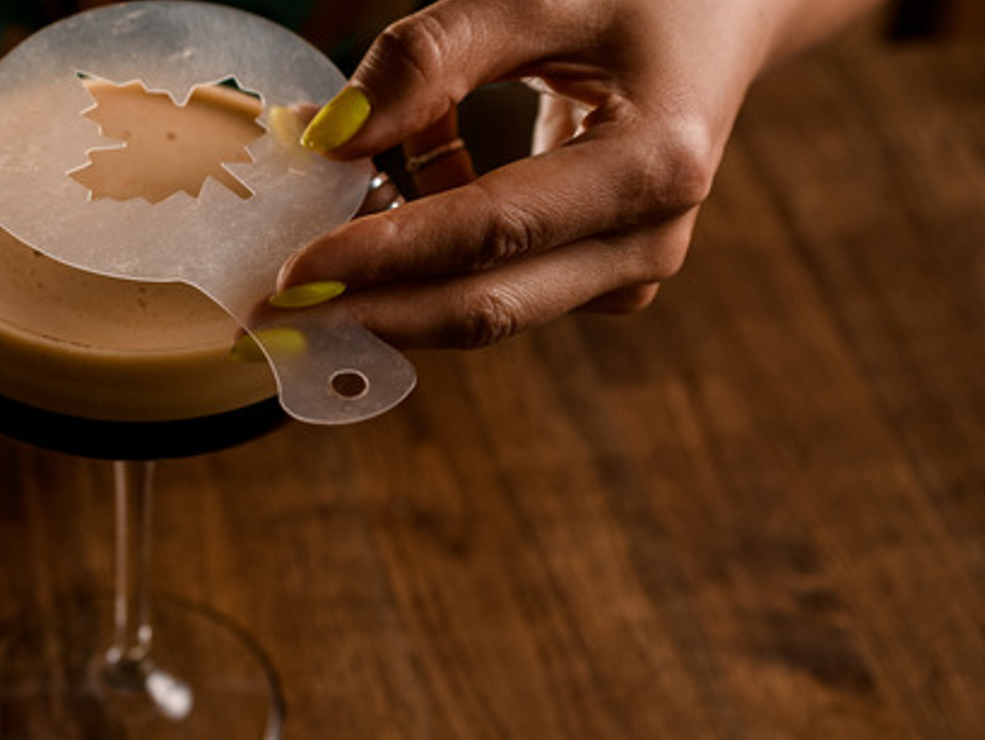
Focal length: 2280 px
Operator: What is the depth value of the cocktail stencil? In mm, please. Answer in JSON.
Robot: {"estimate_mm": 463}
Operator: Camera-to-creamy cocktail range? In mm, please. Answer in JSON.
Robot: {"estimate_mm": 475}
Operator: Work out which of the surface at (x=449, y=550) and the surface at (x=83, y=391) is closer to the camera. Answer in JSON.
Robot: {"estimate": "surface at (x=83, y=391)"}
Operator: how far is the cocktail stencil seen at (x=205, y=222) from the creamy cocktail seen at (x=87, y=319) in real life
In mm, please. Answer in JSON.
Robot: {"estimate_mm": 34}
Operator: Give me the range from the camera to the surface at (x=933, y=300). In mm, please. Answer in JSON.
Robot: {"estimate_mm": 635}
